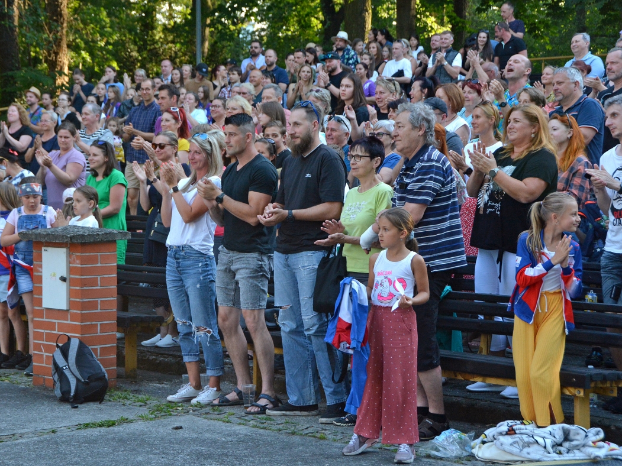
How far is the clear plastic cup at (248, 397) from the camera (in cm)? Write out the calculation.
Edges: (248, 384), (248, 407)
Real span ~ 17.9 cm
Span in the image = 407 - 384 = 23 px
Focal length ~ 830 px
Depth = focal length * real span / span in the image = 830 * 17.9 / 23 = 646.0 cm
